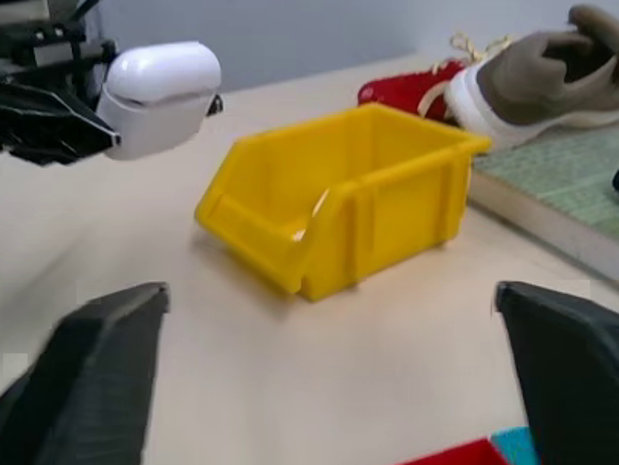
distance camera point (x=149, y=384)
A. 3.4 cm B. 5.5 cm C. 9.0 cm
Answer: C. 9.0 cm
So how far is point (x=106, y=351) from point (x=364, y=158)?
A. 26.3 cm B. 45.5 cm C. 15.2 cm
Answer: B. 45.5 cm
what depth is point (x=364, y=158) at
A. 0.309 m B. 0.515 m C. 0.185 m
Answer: B. 0.515 m
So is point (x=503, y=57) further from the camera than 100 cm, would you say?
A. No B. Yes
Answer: A. No
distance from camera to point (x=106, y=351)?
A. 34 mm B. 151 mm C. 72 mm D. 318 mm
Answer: C. 72 mm
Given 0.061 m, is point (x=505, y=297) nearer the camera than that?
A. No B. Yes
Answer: A. No
